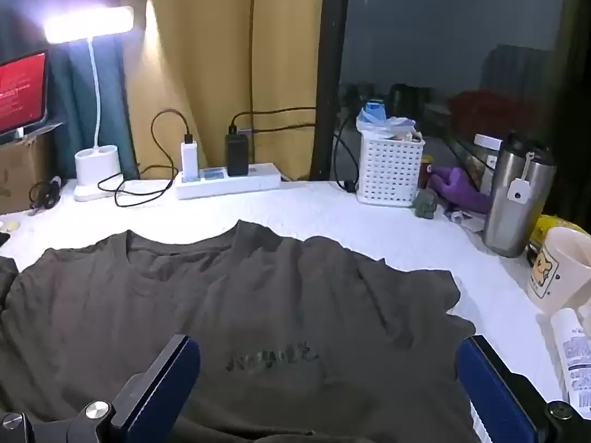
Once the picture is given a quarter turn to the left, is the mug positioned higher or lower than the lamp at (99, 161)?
higher
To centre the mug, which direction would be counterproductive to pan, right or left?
left
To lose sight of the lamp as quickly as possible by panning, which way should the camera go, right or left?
right
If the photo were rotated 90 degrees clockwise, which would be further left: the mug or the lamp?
the mug
